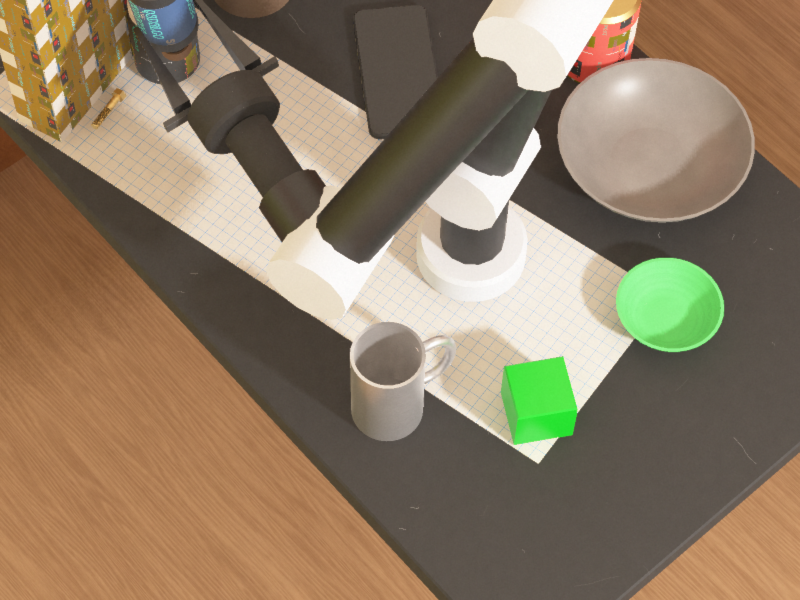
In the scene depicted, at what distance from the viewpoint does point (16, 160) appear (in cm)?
285.7

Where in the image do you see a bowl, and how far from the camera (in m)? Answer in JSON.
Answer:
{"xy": [656, 140], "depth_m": 1.910}

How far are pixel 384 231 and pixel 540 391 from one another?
0.216m

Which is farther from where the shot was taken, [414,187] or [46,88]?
[46,88]

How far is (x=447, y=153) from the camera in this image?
155.3 cm

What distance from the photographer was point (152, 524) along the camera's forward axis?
2.574 metres

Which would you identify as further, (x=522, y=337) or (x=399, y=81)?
(x=399, y=81)

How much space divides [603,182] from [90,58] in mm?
515

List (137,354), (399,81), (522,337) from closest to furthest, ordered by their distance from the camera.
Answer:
(522,337)
(399,81)
(137,354)

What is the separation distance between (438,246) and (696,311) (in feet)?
0.822

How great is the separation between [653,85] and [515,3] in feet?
1.640

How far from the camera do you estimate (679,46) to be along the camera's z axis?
232.6 centimetres

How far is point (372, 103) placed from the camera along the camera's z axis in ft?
6.304

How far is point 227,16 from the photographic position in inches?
78.14

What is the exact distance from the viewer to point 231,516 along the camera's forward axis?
101.64 inches

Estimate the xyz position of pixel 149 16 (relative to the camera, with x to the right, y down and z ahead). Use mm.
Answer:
(-224, -254, 1721)

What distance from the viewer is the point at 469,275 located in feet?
5.883

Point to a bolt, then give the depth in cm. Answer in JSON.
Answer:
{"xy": [109, 107], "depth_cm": 191.3}

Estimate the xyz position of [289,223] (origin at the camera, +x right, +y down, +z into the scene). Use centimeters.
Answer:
(-9.6, -6.6, 166.5)
